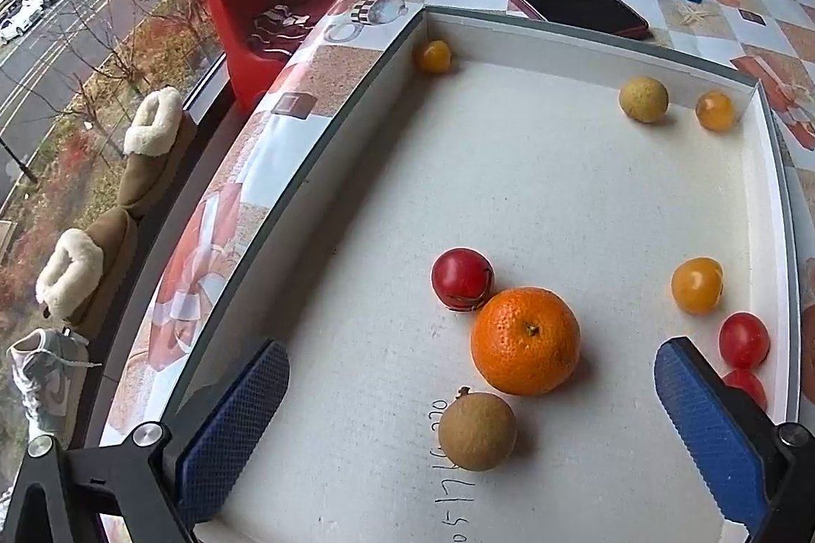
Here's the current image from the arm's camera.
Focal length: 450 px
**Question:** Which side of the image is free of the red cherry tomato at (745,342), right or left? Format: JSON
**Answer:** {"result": "left"}

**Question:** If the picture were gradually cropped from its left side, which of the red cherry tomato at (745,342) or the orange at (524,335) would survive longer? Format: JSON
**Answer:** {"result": "the red cherry tomato"}

